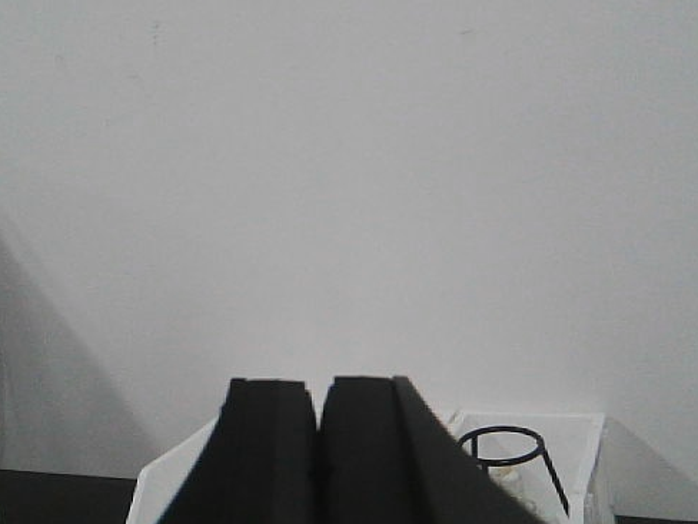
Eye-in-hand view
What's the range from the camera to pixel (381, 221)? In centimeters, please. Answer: Approximately 84.0 cm
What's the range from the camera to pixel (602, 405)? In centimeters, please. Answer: Approximately 77.7 cm
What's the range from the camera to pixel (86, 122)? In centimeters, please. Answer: Approximately 99.2 cm
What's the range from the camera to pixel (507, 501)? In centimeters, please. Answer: Approximately 8.6 cm
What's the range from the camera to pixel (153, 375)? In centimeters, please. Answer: Approximately 102.9 cm
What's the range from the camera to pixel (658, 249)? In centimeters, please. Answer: Approximately 72.8 cm
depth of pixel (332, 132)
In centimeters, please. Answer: Approximately 84.5 cm
